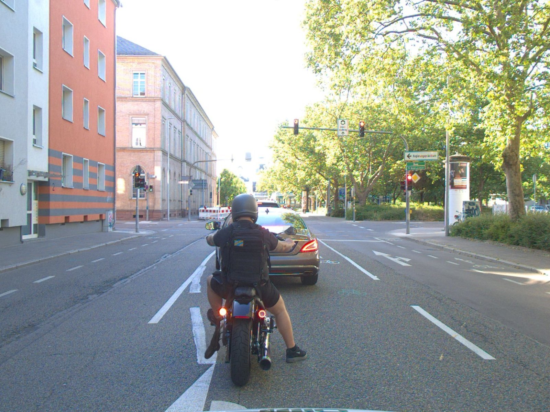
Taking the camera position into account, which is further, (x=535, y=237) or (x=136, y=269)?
(x=535, y=237)

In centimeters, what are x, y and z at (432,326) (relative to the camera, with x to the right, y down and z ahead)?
(202, 148, 715)

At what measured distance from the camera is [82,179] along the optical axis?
25.7 m

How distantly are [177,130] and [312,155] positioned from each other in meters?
20.4

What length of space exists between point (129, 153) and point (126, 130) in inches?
74.0

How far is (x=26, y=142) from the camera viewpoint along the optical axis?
19617 mm

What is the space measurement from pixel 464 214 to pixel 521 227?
8200mm

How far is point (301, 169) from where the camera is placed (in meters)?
75.4

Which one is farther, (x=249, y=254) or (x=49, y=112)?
(x=49, y=112)

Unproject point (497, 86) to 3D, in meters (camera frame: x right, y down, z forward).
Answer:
(7.51, -3.85, 18.70)

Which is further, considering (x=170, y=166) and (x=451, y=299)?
(x=170, y=166)

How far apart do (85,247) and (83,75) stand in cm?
987

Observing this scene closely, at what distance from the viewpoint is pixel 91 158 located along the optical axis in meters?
27.0

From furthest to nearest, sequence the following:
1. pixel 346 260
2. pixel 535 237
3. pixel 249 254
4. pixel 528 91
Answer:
pixel 528 91
pixel 535 237
pixel 346 260
pixel 249 254

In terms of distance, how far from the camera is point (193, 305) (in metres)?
8.50

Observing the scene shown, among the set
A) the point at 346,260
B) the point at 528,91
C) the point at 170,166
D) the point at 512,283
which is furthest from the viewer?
the point at 170,166

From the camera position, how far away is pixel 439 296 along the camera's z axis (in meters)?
9.53

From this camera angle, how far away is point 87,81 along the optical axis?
1037 inches

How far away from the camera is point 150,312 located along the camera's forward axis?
7874mm

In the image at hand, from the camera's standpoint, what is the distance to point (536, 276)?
12.7 m

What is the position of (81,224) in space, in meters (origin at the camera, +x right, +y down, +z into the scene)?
(-9.15, 0.82, 26.31)

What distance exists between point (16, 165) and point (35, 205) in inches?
117

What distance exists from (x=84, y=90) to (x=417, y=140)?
106 ft
